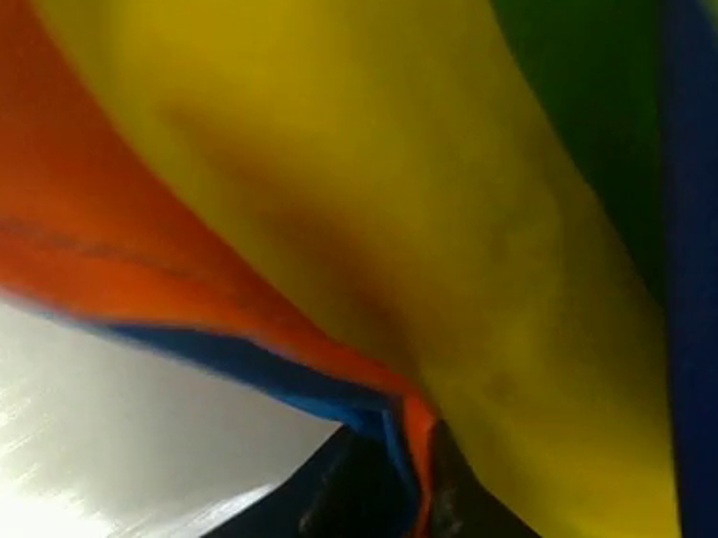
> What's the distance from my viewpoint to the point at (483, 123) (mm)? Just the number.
127
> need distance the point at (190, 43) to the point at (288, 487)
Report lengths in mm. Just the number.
69
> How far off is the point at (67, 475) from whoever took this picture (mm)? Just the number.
135
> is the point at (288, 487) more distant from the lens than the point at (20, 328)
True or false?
False.
